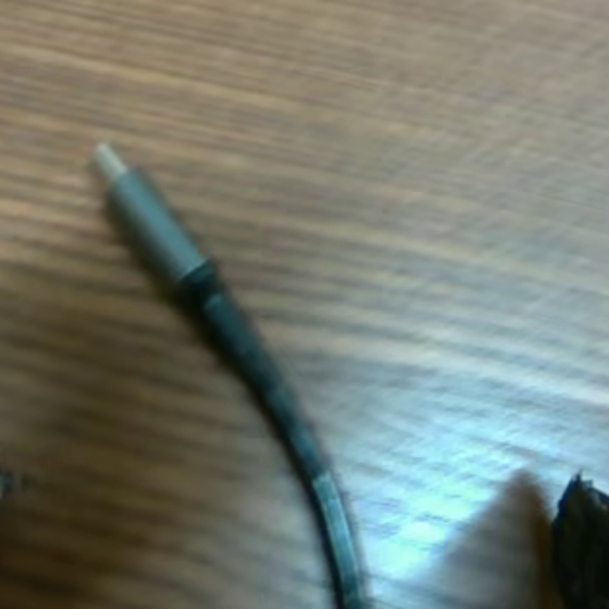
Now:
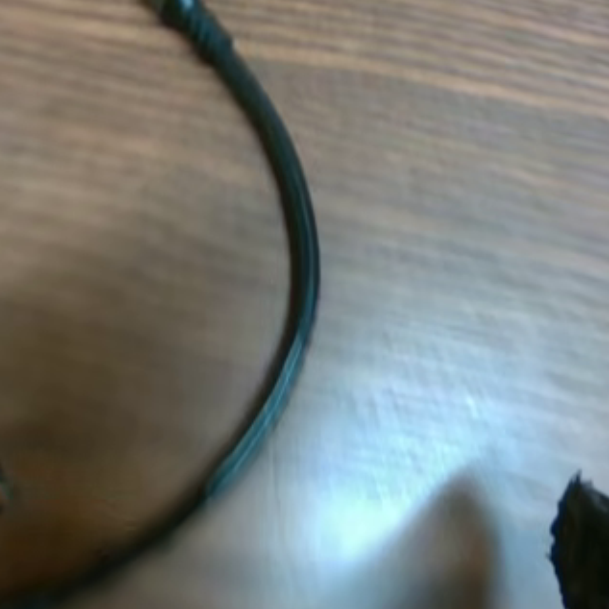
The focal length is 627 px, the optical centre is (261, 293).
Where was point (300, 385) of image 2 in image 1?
out of view
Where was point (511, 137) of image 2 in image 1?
out of view
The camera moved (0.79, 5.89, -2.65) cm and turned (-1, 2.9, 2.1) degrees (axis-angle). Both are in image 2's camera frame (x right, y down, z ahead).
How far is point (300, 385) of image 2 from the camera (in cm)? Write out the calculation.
Same point in image 1: out of view, so can't triangulate
Depth ≈ 12.2 cm
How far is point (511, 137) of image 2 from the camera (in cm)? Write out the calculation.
Same point in image 1: out of view, so can't triangulate
Depth ≈ 13.7 cm
